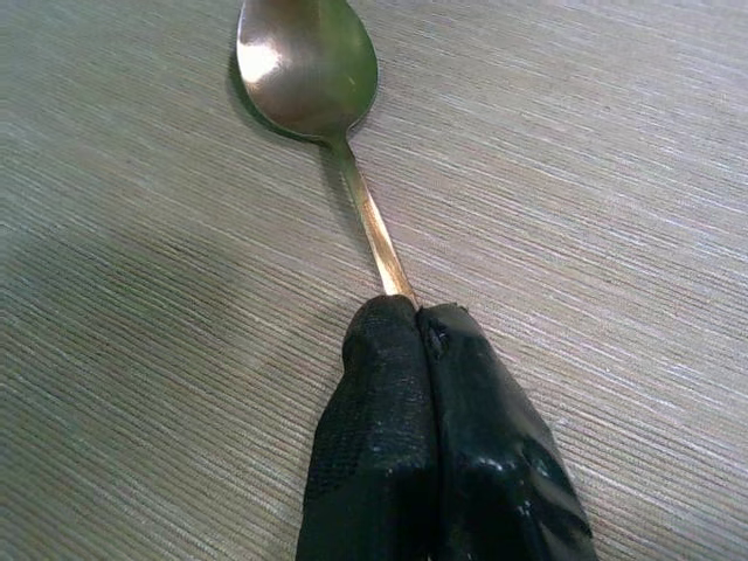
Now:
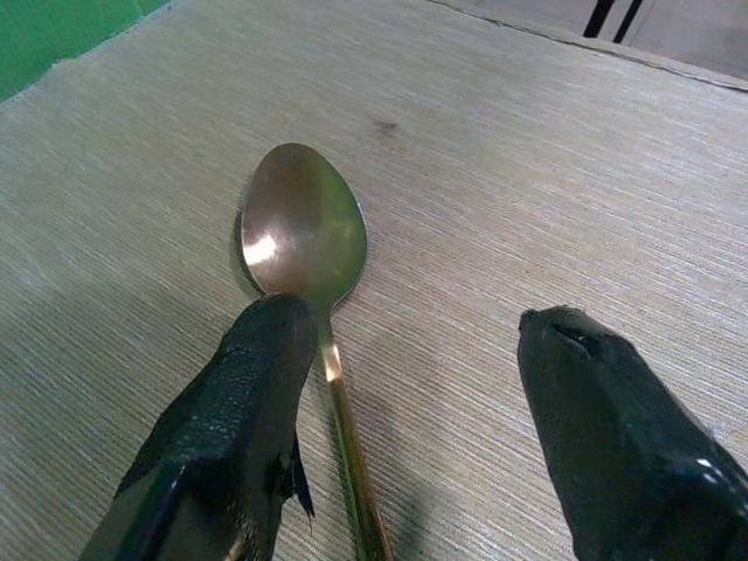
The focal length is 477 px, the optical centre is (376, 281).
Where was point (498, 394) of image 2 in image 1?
[528, 199]
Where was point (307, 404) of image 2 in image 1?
[331, 226]
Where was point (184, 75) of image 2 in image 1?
out of view
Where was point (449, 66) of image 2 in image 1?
out of view
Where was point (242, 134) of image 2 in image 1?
out of view
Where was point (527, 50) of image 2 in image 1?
out of view
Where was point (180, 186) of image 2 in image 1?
[163, 31]
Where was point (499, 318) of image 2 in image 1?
[524, 131]
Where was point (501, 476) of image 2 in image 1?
[541, 273]
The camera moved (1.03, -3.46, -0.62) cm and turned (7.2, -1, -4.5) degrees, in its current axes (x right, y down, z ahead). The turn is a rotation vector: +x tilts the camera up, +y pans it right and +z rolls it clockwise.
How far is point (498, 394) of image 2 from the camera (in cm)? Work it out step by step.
Match in image 1: (528, 199)
Lens distortion: small
With the camera's turn undone = (528, 199) rotated by (-7.2, 1, 4.5) degrees = (539, 272)
Shift in y = 272 - 394 = -122 px
Pixels from centre = 272 - 281 = -9 px
Depth = (focal length * move down - pixels from centre * move ahead) / shift = (477 * (-3.46) - (-9) * (-0.62)) / (-122) = (-1650.42 - 5.58) / (-122) = -1656 / (-122) = 13.6 cm
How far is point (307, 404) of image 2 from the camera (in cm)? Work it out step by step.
Match in image 1: (331, 226)
Lens distortion: small
With the camera's turn undone = (331, 226) rotated by (-7.2, 1, 4.5) degrees = (342, 283)
Shift in y = 283 - 404 = -121 px
Pixels from centre = 283 - 281 = 2 px
Depth = (focal length * move down - pixels from centre * move ahead) / shift = (477 * (-3.46) - 2 * (-0.62)) / (-121) = (-1650.42 - (-1.24)) / (-121) = -1649.18 / (-121) = 13.6 cm
